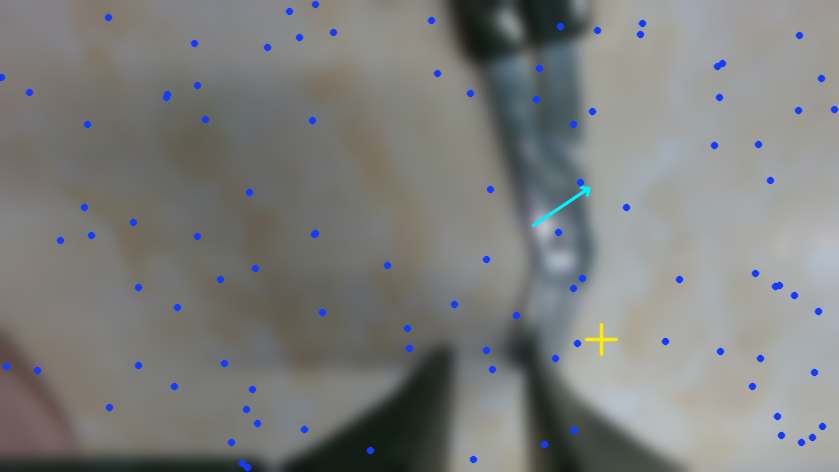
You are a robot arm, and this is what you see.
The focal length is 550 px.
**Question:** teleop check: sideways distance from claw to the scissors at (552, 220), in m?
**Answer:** The arm's lateral step to align the jaws with the scissors at (552, 220) is 0.016 meters to the right.

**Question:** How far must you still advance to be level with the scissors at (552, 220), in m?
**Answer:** Projected onto the approach axis, the distance from the fingertips to the scissors at (552, 220) comes to 0.019 meters.

